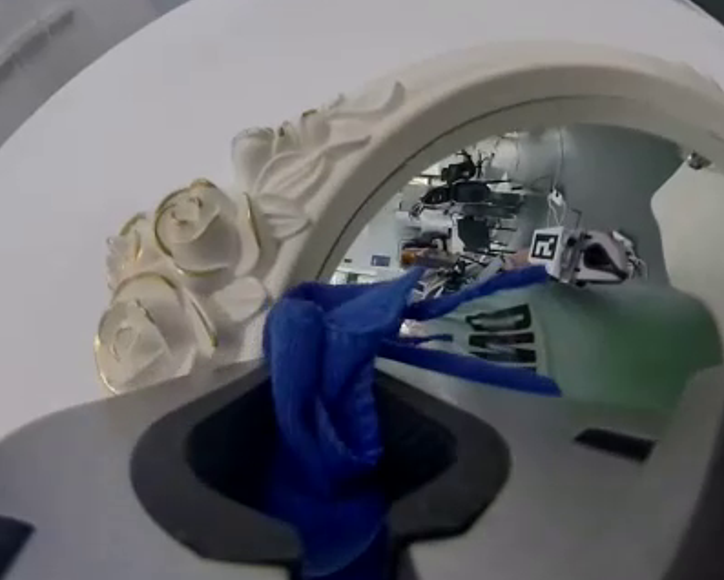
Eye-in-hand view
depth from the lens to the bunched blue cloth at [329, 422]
3.6 in
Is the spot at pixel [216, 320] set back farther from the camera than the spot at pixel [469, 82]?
no
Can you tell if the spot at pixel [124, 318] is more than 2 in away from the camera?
yes
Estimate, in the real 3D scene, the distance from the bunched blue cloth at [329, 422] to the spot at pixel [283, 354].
1.1 in
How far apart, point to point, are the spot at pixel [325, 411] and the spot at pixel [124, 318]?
3.0 in
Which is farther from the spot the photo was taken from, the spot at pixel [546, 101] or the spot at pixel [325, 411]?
the spot at pixel [546, 101]
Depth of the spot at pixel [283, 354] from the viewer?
3.4 in
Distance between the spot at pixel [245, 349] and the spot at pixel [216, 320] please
0.6 in
